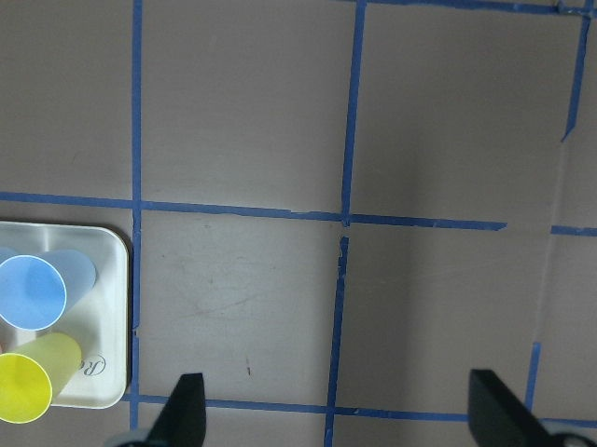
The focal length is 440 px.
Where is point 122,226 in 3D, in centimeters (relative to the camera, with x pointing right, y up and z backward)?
(-20.7, -0.5, -49.4)

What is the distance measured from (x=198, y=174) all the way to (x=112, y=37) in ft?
0.546

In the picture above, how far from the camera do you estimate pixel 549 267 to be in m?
0.503

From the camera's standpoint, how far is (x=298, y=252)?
0.499 metres

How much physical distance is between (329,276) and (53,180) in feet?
1.074

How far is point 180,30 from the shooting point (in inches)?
17.94

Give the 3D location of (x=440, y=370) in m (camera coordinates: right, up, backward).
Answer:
(0.162, -0.178, -0.525)

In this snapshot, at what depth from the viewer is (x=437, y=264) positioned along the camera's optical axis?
50.2cm

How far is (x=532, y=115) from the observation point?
47.2cm

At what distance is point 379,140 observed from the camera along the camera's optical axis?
476 mm

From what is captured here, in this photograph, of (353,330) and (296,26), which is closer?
(296,26)

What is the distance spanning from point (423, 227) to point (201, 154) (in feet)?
0.852

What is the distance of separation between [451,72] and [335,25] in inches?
5.23

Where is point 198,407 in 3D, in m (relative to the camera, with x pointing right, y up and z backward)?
(-0.032, -0.055, -0.130)

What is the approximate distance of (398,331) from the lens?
20.31 inches

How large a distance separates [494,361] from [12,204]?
58.8 cm

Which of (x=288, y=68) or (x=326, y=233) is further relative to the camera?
(x=326, y=233)

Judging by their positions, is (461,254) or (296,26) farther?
(461,254)

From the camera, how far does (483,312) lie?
20.16 inches

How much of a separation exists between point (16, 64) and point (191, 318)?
0.335 meters

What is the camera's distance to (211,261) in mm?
501
